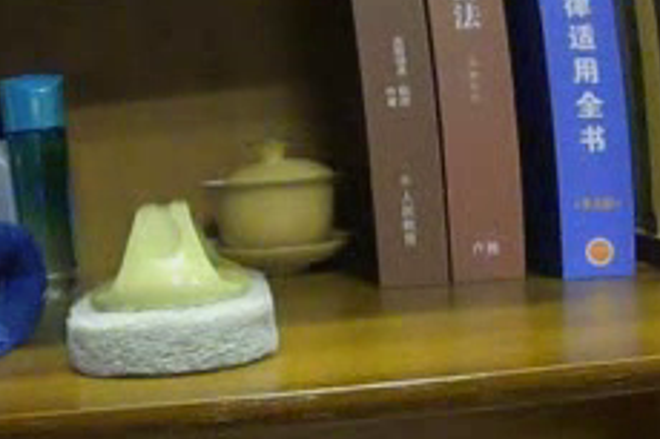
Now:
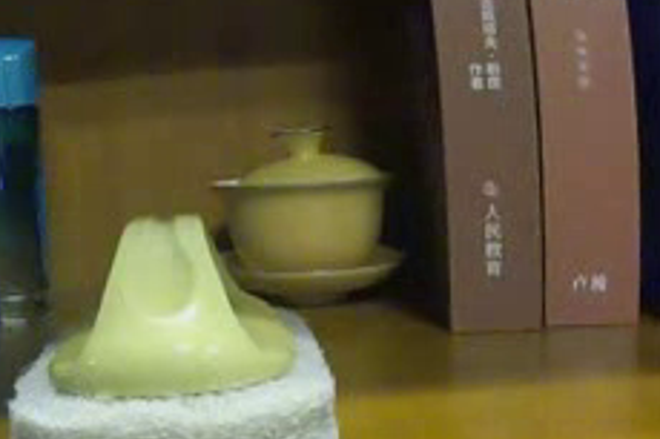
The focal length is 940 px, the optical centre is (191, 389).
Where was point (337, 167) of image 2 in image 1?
[297, 168]
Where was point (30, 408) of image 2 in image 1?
[80, 320]
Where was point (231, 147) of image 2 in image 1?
[215, 154]
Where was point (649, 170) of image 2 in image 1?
[528, 161]
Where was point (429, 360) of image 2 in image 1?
[366, 307]
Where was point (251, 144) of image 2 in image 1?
[231, 152]
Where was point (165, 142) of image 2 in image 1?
[163, 151]
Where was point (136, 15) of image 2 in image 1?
[139, 50]
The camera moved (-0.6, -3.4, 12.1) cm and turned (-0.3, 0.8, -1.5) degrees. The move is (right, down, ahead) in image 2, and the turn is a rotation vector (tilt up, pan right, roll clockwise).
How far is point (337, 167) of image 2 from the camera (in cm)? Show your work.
Match in image 1: (297, 168)
Lens distortion: too large to triangulate
Depth: about 38.7 cm
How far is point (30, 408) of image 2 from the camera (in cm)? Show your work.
Match in image 1: (80, 320)
Lens distortion: too large to triangulate
Depth: about 20.0 cm
